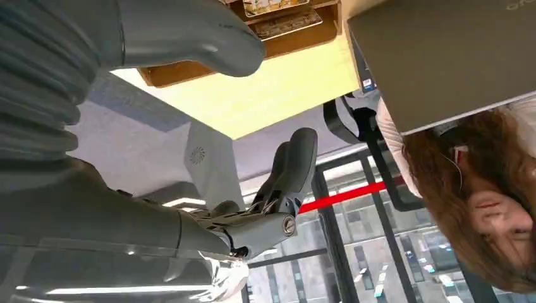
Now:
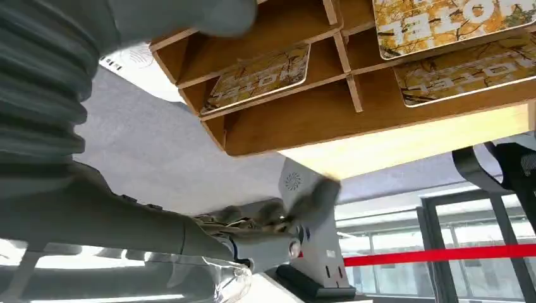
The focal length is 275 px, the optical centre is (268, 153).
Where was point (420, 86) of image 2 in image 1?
[266, 32]
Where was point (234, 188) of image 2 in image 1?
[136, 176]
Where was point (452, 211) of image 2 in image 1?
[337, 175]
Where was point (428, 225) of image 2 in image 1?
[319, 189]
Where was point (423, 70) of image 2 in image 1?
[269, 25]
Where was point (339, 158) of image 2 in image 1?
[236, 116]
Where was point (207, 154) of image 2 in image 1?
[101, 141]
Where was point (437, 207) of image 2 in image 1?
[325, 173]
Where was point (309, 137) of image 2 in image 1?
[210, 69]
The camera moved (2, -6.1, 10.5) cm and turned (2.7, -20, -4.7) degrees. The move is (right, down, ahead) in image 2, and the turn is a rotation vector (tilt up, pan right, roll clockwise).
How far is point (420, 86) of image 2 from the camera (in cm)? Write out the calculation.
Same point in image 1: (266, 32)
Lens distortion: small
Without the rotation = (266, 32) rotated by (-2.7, 20, 4.7) degrees = (375, 44)
Parallax in x = 375 − 420 = -45 px
Pixels from centre = 375 − 268 = 107 px
Depth = (focal length × move right − pixels from centre × move ahead) / parallax = (275 × 2 − 107 × 10.5) / (-45) = (550 − 1123.5) / (-45) = -573.5 / (-45) = 12.7 cm
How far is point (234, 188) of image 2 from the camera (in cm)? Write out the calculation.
Same point in image 1: (136, 176)
Lens distortion: small
Without the rotation = (136, 176) rotated by (-2.7, 20, 4.7) degrees = (239, 180)
Parallax in y = 180 − 188 = -8 px, too small to triangulate
Depth ≈ 269.6 cm
